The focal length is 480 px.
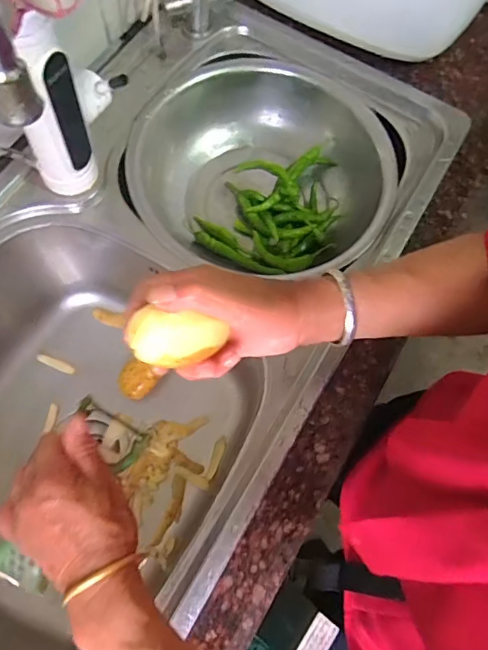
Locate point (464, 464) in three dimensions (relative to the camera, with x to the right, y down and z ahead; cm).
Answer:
(11.0, 6.9, 24.2)

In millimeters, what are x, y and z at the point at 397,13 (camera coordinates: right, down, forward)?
(177, -361, 557)

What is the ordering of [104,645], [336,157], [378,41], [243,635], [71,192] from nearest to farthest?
[104,645] < [243,635] < [71,192] < [378,41] < [336,157]

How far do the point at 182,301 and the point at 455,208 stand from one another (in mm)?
410

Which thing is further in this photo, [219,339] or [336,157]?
[336,157]

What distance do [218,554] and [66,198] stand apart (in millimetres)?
403

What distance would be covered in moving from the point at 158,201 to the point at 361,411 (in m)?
0.349

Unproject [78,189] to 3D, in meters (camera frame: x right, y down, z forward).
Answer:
(-0.182, -0.149, 0.529)

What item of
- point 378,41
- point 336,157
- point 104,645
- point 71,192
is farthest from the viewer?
point 336,157

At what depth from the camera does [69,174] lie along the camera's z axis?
50.8 centimetres

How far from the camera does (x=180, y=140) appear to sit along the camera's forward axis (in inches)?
24.85

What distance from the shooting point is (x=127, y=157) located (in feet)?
1.906

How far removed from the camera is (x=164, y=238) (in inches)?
21.39

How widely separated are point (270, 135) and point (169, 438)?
1.460ft

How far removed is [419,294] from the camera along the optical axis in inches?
13.90

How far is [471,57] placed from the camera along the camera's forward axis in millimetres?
643

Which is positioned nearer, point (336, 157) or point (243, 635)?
point (243, 635)

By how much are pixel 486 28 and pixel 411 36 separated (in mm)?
156

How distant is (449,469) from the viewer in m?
0.252

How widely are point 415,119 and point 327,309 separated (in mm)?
393

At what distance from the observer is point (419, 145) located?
23.20 inches

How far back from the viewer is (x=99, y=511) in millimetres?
322
